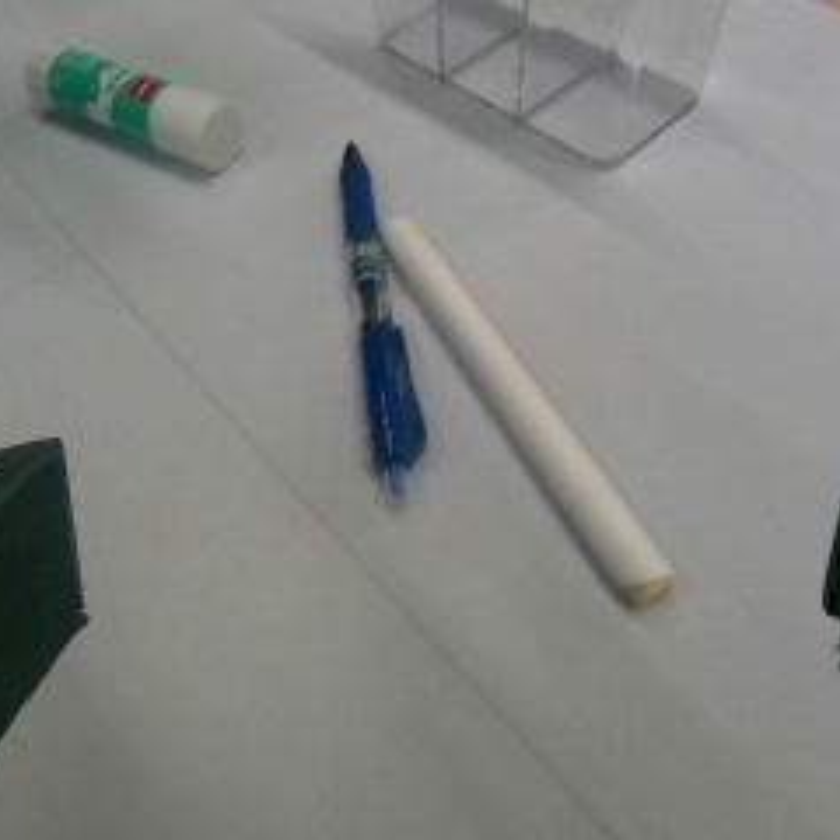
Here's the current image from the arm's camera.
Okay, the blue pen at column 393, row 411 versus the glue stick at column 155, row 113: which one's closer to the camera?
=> The blue pen
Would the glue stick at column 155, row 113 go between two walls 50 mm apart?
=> Yes
